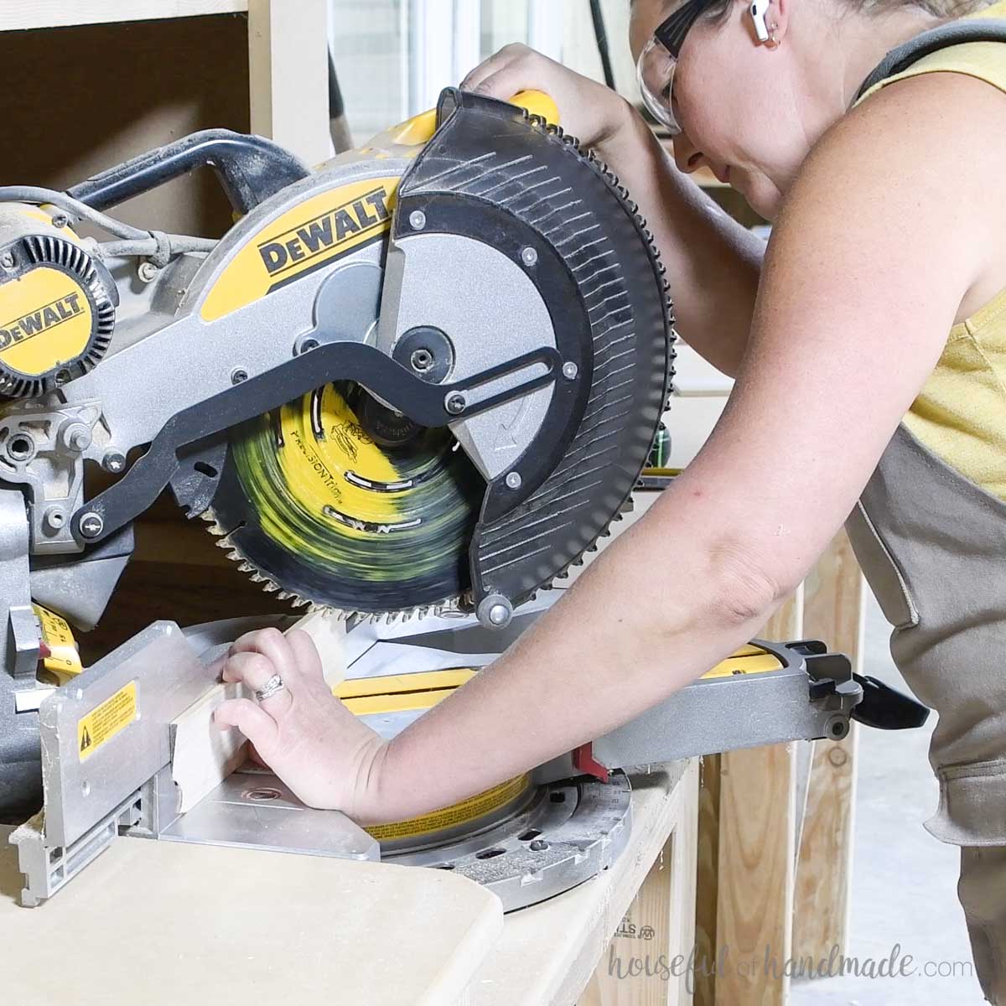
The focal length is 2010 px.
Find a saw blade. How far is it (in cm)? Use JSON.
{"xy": [422, 482], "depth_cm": 120.2}
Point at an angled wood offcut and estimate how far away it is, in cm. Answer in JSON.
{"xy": [231, 746], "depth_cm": 115.3}
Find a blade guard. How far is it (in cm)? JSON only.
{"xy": [587, 330], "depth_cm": 117.8}
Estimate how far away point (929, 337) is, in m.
1.076
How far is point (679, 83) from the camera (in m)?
1.268
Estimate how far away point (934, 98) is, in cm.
110.8
